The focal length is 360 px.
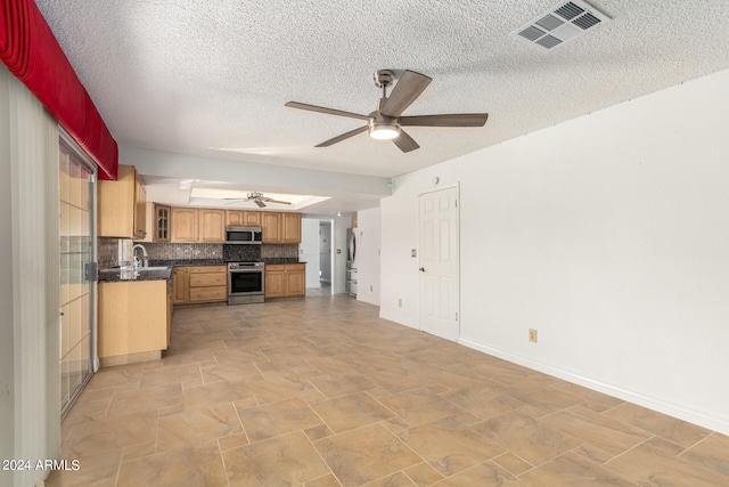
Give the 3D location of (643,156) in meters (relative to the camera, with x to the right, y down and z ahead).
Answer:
(2.11, -0.65, 2.72)

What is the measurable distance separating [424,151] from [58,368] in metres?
3.68

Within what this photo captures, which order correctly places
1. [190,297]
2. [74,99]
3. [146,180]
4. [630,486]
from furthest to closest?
[190,297] > [146,180] > [74,99] > [630,486]

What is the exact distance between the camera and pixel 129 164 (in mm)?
3932

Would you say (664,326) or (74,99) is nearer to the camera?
(74,99)

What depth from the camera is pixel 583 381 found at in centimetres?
307

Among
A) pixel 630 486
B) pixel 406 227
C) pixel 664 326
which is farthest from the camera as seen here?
pixel 406 227

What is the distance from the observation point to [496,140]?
12.5 ft

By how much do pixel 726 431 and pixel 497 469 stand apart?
1627mm

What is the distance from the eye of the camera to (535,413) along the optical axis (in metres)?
2.57

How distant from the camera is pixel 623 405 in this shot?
271 centimetres

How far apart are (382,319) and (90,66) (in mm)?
4733

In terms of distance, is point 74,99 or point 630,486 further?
point 74,99

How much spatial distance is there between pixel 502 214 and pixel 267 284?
5416 mm

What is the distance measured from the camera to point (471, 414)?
2549 mm

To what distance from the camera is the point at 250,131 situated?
11.4 ft

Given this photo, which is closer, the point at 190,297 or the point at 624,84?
the point at 624,84

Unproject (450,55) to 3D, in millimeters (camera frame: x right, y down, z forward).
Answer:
(514, -1123, 2148)

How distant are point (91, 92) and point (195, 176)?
1.74 metres

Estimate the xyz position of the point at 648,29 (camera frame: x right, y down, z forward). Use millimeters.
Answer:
(1494, -1126, 1891)

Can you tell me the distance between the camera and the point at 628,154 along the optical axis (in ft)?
9.21

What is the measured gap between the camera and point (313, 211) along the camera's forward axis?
25.8 ft

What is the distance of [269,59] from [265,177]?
265cm
